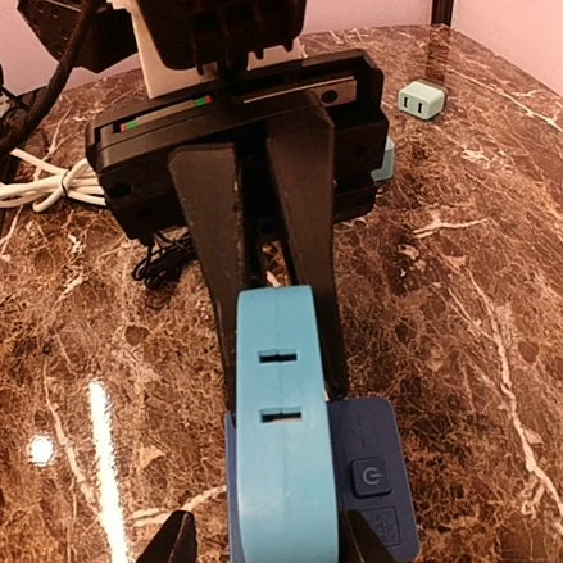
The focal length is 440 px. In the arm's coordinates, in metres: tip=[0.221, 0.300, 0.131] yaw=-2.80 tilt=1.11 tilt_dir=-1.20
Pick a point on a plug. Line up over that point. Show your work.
Plug: at (281, 422)
Where the gripper would land: (266, 531)
Offset right in the image ≈ 0.005 m
Offset up in the image ≈ 0.014 m
Image right, in the arm's axes = (cos(yaw), sin(yaw)) = (cos(-2.80), sin(-2.80)) = (-0.942, -0.335)
Image up, in the arm's axes = (-sin(yaw), cos(yaw)) = (0.335, -0.942)
Move = offset right · image right + offset up · image up = 0.005 · (-0.942, -0.335) + 0.014 · (0.335, -0.942) = (0.000, -0.015) m
Target = tip + move = (0.221, 0.300) + (0.000, -0.015) = (0.221, 0.285) m
Length of the move = √(0.000² + (-0.015)²) = 0.015 m
Lined up before the move (within 0.02 m)? 0.015 < 0.02, so yes
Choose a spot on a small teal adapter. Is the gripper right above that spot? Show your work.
Small teal adapter: at (422, 99)
Where the gripper would land: (266, 531)
Offset right in the image ≈ 0.158 m
Offset up in the image ≈ 0.403 m
Image right, in the arm's axes = (cos(yaw), sin(yaw)) = (cos(-2.80), sin(-2.80)) = (-0.942, -0.335)
Image up, in the arm's axes = (-sin(yaw), cos(yaw)) = (0.335, -0.942)
Move = offset right · image right + offset up · image up = 0.158 · (-0.942, -0.335) + 0.403 · (0.335, -0.942) = (-0.014, -0.433) m
Target = tip + move = (0.221, 0.300) + (-0.014, -0.433) = (0.207, -0.133) m
Length of the move = √((-0.014)² + (-0.433)²) = 0.433 m
Lined up (within 0.02 m)? 0.433 ≥ 0.02, so no
